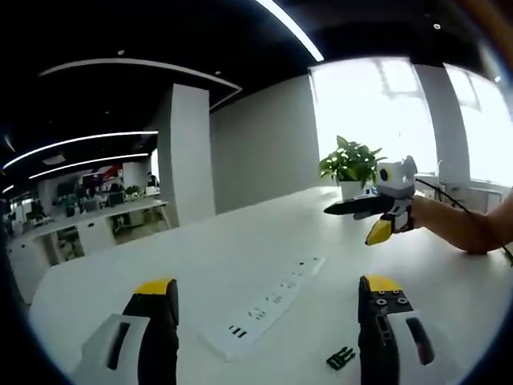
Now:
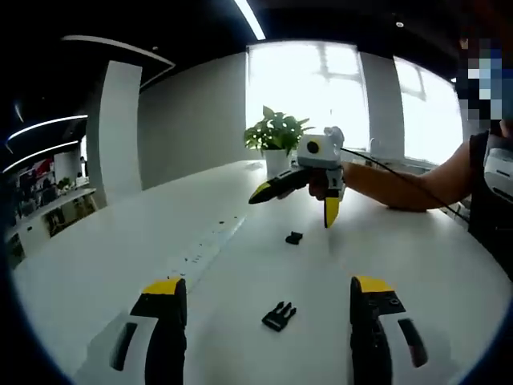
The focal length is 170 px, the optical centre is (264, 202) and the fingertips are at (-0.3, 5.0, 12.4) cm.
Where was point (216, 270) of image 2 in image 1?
[294, 312]
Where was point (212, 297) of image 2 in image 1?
[288, 337]
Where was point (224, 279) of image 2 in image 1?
[300, 321]
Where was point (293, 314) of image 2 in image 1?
[352, 358]
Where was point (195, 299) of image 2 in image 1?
[272, 337]
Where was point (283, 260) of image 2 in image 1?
[354, 307]
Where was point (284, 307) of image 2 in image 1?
[346, 352]
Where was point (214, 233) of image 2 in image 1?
[295, 275]
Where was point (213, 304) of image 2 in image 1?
[288, 342]
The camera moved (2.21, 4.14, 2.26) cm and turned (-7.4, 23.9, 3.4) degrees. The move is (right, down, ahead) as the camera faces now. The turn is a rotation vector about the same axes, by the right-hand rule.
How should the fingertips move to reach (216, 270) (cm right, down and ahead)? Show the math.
In image 1: (294, 312)
Lens distortion: too large to triangulate
Depth ≈ 19.9 cm
Right of the camera ≈ -6.2 cm
Down from the camera ≈ 8.7 cm
Offset = (right, down, depth) − fingertips = (-6.2, 8.7, 19.9) − (-0.3, 5.0, 12.4) = (-5.9, 3.7, 7.5) cm
Between the fingers? no
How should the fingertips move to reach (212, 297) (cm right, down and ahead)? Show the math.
In image 1: (288, 337)
Lens distortion: too large to triangulate
Depth ≈ 15.5 cm
Right of the camera ≈ -5.5 cm
Down from the camera ≈ 10.1 cm
Offset = (right, down, depth) − fingertips = (-5.5, 10.1, 15.5) − (-0.3, 5.0, 12.4) = (-5.2, 5.1, 3.1) cm
Between the fingers? no
